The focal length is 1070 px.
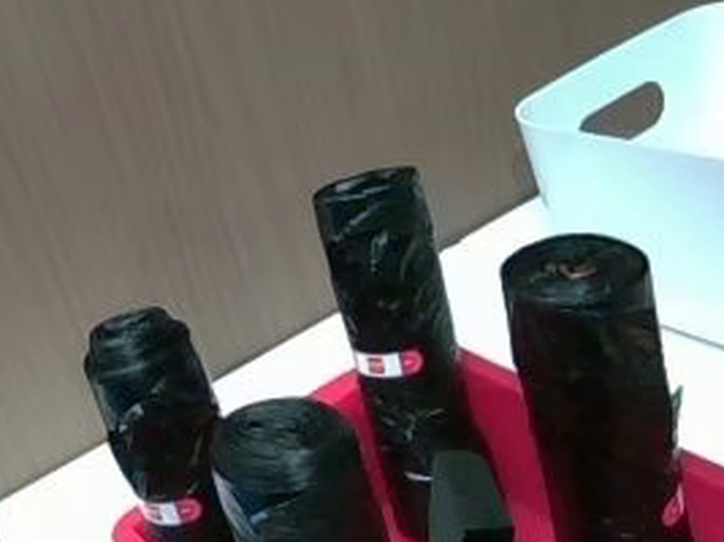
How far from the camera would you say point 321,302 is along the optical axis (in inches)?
27.49

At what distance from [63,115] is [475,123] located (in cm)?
29.6

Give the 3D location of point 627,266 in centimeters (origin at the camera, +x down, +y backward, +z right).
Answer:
(-0.2, -35.5, 8.1)

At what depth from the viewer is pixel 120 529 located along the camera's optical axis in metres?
0.441

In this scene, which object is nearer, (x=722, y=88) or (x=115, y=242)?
(x=115, y=242)

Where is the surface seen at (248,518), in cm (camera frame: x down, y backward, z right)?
(6.9, -30.8, -3.3)

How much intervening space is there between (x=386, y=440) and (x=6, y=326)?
0.226 m

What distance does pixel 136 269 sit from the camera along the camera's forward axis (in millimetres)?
611

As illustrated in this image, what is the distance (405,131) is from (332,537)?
42.5 cm

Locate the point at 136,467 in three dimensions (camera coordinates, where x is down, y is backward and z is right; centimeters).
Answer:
(7.2, -39.4, -8.3)

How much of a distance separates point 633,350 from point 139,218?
13.02 inches

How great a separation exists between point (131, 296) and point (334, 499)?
0.332 m

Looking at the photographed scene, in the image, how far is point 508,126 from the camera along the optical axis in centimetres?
75.4

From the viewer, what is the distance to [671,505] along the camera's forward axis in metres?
0.386

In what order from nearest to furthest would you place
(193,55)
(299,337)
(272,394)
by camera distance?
1. (193,55)
2. (272,394)
3. (299,337)

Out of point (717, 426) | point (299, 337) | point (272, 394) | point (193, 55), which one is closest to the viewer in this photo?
point (717, 426)

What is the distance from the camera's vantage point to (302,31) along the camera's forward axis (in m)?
0.634

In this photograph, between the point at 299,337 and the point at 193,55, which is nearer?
the point at 193,55

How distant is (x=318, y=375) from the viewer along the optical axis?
0.649 m

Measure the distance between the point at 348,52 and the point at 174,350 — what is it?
0.319 m

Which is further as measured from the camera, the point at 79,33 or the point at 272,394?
the point at 272,394

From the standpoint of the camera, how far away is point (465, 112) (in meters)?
0.728

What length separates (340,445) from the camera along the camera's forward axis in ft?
1.030
